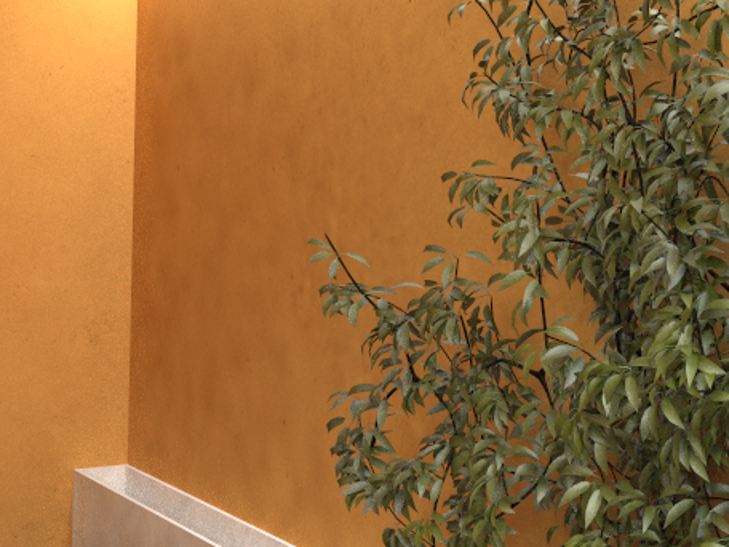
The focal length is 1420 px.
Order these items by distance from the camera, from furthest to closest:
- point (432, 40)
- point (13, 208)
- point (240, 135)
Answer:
point (13, 208)
point (240, 135)
point (432, 40)

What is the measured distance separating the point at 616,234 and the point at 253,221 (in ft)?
8.10

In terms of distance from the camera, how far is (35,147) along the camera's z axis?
239 inches

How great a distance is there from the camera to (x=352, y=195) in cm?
469

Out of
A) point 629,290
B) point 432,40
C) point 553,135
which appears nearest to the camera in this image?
point 629,290

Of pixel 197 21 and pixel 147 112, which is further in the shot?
pixel 147 112

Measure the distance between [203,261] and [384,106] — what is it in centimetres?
146

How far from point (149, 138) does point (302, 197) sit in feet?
4.63

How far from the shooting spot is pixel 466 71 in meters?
4.13

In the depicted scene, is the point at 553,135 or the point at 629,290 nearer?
the point at 629,290

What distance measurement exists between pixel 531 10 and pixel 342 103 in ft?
3.42

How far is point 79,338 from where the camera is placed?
6.24 m

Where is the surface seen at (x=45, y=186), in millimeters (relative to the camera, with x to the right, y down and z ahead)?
(-1368, -376, 6111)

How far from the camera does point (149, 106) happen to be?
6153 millimetres

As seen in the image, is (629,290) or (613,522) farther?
(613,522)

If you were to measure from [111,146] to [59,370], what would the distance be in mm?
999

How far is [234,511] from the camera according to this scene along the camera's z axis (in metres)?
5.48

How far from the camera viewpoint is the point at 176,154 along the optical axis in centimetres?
591

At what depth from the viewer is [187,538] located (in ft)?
17.2

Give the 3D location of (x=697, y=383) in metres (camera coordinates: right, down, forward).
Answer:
(0.67, 0.22, 2.83)

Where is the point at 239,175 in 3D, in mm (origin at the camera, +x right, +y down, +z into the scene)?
(-478, -377, 5415)

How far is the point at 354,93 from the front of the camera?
4.67 m

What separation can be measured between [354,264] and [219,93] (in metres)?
1.21
